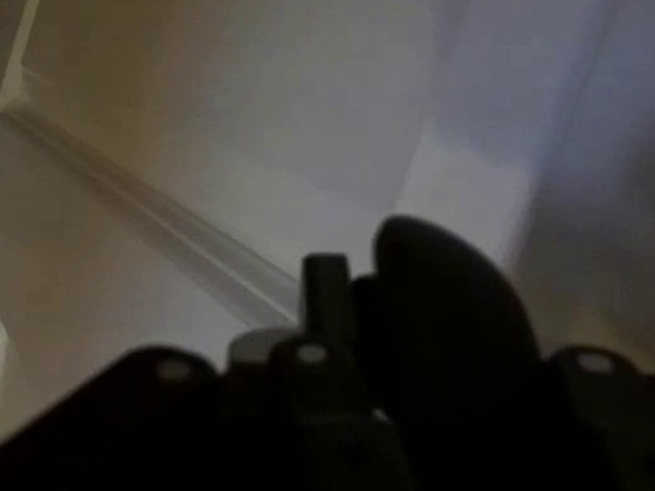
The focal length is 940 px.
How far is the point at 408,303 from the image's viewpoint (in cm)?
14.9

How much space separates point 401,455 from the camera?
0.100 metres

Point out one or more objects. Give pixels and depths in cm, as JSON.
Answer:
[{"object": "dark rounded handle", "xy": [452, 331], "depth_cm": 14.3}]

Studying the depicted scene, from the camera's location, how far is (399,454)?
100 millimetres

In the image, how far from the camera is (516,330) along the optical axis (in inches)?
5.53

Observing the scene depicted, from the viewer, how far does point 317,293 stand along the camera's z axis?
15.2 cm

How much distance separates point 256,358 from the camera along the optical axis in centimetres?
13.4
